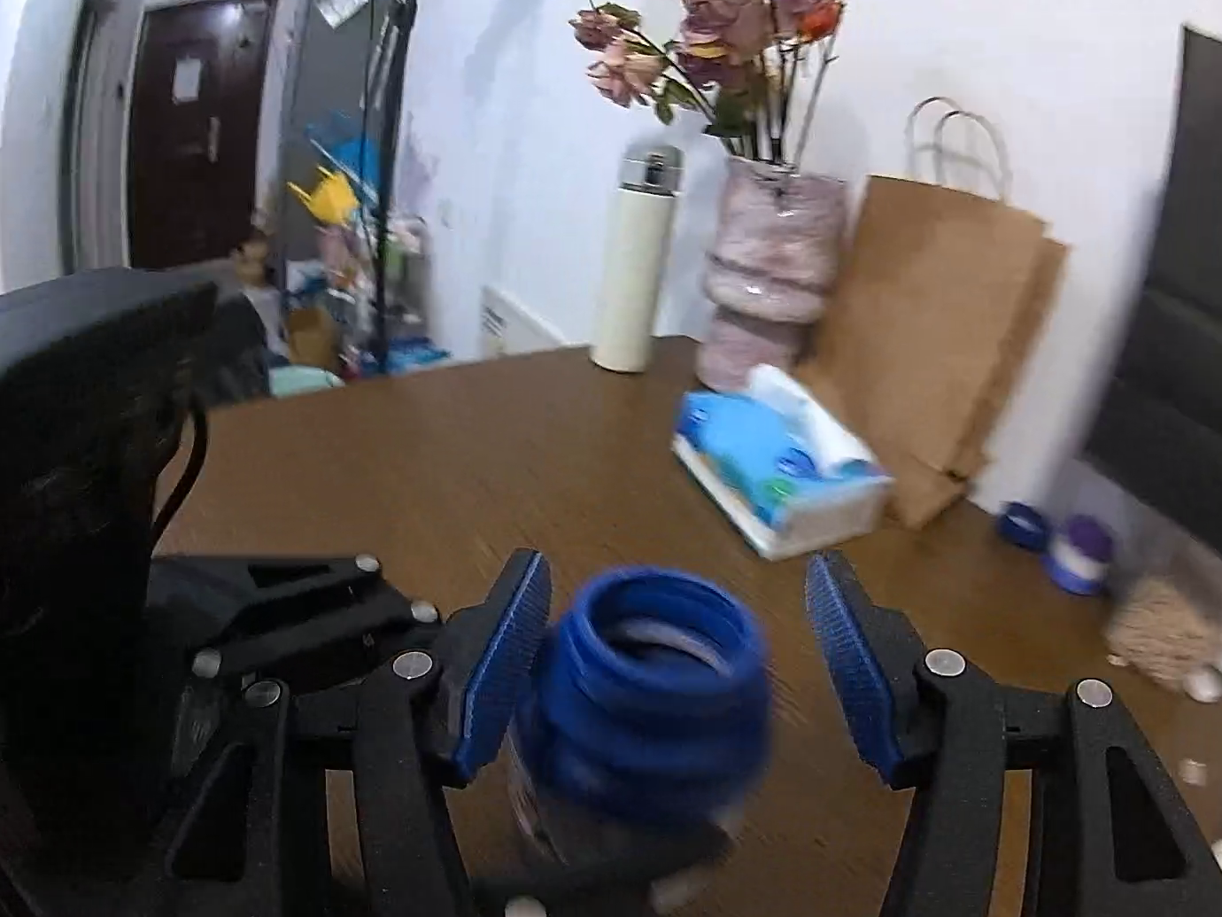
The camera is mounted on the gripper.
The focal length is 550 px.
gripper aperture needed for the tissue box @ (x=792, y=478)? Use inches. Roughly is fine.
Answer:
about 4 inches
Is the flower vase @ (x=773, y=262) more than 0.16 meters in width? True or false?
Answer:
false
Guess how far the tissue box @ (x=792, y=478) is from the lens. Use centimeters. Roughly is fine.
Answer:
about 33 centimeters
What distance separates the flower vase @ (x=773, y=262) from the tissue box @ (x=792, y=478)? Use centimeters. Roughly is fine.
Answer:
about 23 centimeters
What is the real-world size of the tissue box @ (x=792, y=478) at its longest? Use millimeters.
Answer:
about 136 millimeters
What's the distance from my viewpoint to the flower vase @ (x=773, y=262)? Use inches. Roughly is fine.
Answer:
about 19 inches
